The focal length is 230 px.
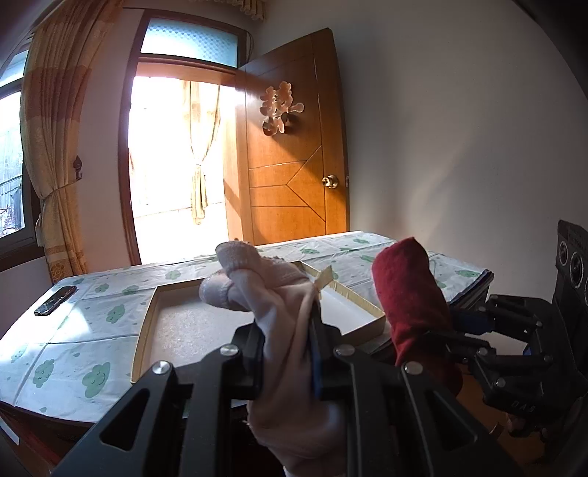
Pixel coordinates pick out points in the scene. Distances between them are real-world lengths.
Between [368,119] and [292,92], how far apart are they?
435mm

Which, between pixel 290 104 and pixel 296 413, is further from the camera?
pixel 290 104

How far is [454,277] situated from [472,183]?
0.59 m

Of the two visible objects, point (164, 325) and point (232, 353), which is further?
point (164, 325)

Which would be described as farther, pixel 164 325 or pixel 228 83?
pixel 228 83

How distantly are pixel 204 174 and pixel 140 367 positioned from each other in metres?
2.99

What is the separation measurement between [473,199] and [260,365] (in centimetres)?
101.6

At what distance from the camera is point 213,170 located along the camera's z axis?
283.1cm

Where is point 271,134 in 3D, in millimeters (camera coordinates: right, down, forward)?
(-89, -661, 1150)

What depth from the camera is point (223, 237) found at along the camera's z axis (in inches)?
124.52

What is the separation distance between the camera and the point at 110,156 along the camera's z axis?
0.81 m

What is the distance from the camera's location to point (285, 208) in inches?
48.72

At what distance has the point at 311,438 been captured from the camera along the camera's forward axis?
0.229 feet

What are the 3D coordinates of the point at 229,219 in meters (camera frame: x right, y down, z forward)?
(-0.446, -0.242, 1.673)

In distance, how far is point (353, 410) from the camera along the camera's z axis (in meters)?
0.05

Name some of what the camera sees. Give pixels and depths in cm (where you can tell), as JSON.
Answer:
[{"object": "worktop", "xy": [66, 352]}, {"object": "wooden door", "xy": [290, 146], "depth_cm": 110.3}, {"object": "shallow cardboard box lid", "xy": [147, 330], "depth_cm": 25.5}]

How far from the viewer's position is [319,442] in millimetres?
68

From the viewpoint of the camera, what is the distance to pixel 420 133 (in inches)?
30.04
